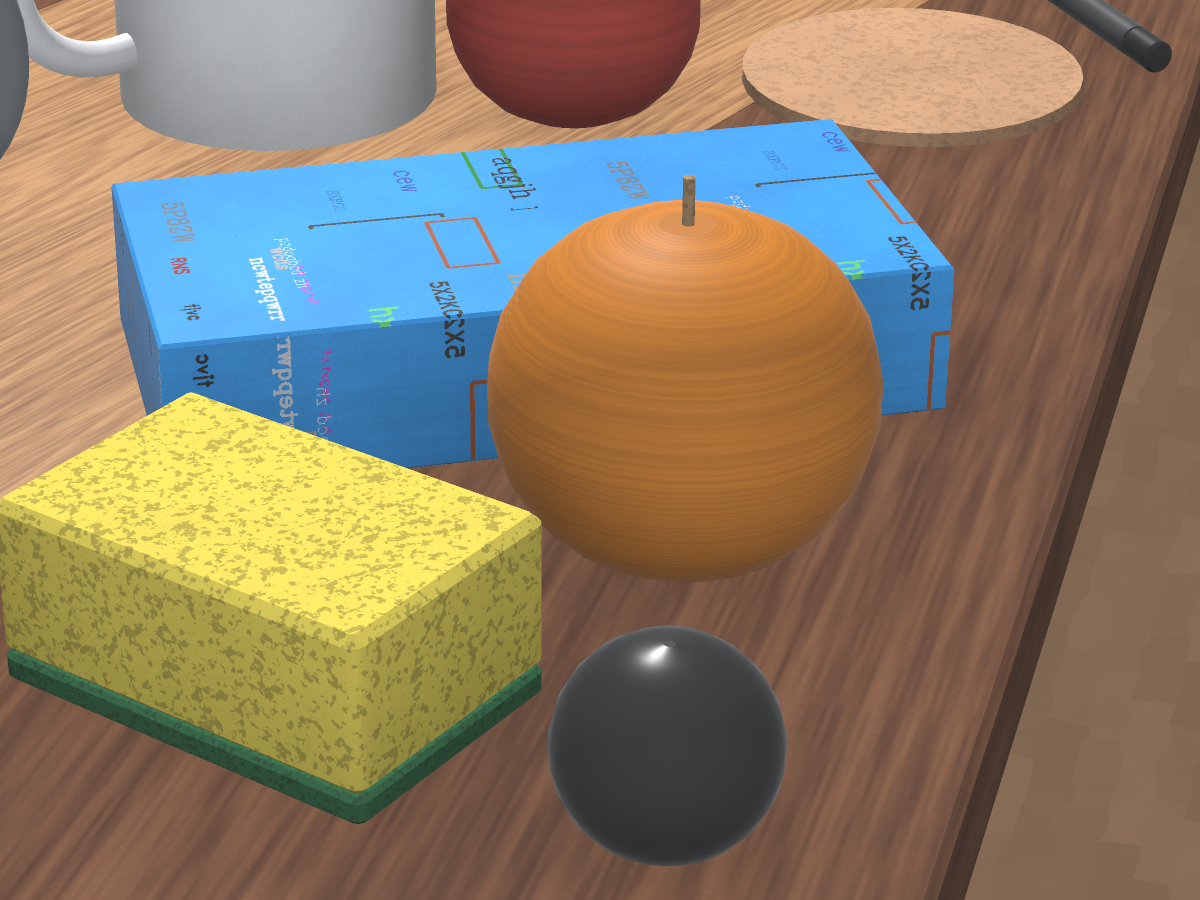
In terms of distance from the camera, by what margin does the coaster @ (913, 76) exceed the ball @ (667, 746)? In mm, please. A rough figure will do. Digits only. 353
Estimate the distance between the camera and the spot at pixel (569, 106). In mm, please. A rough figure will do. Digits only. 856
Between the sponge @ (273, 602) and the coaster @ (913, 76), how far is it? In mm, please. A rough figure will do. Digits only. 381
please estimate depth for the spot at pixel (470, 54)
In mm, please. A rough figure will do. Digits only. 859
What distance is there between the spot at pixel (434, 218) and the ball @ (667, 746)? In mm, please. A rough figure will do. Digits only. 219
